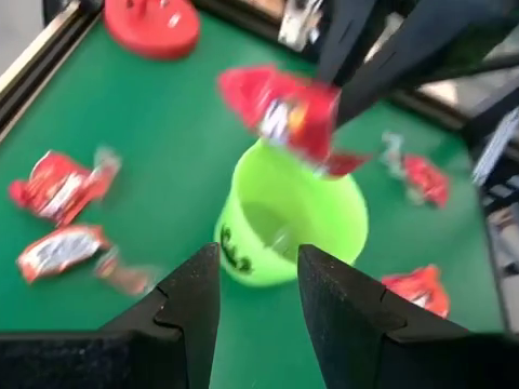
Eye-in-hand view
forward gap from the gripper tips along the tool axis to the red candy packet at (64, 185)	26 cm.
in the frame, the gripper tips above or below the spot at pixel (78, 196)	Below.
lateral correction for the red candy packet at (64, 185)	Left.
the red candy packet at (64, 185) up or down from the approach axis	Down.
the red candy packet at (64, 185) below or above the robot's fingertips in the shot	Above.
